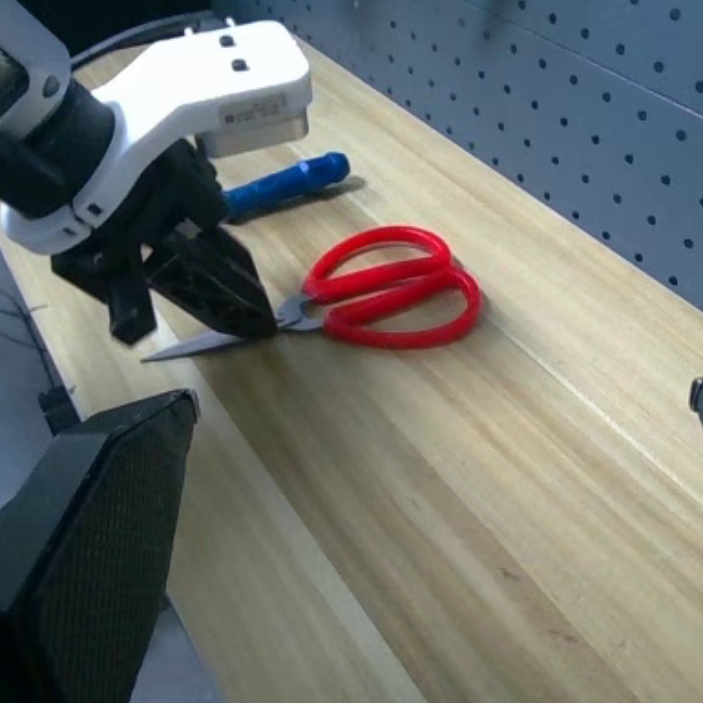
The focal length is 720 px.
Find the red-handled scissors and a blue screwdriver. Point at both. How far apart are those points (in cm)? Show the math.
Red-handled scissors: at (397, 285), depth ≈ 38.1 cm
Blue screwdriver: at (258, 198), depth ≈ 42.2 cm
Offset across the image ≈ 9.7 cm
Depth offset = 42.2 - 38.1 = 4.1 cm
Total distance = √(offset across the image² + depth offset²) = √(9.7² + 4.1²) = 10.5 cm
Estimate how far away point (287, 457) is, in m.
0.302
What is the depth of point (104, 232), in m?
0.262
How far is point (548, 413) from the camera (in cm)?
32.0
